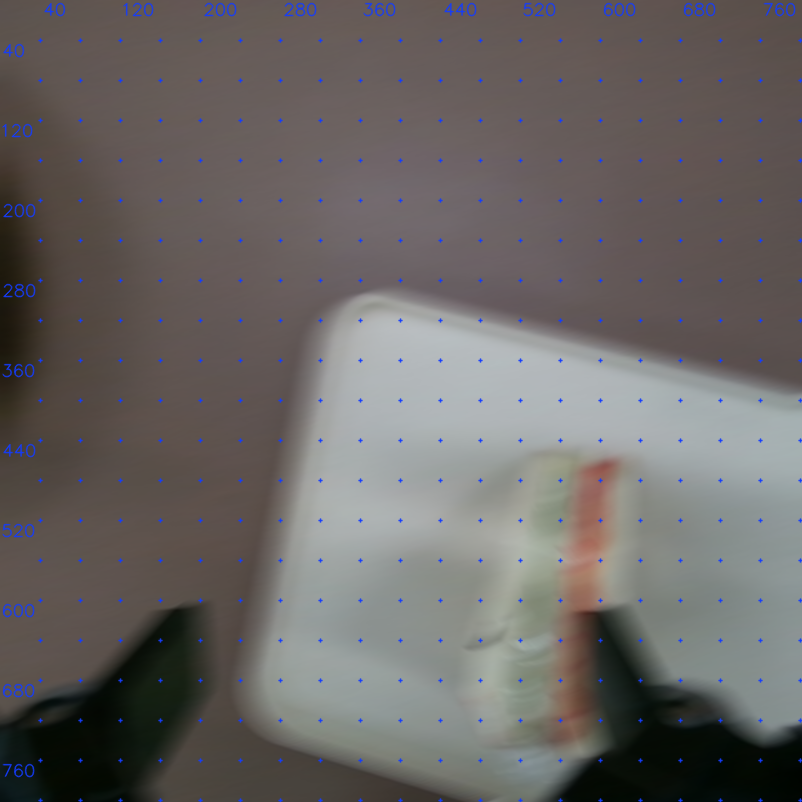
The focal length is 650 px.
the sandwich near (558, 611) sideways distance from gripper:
right by 64 mm
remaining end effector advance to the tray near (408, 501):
195 mm
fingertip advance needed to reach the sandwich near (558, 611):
120 mm
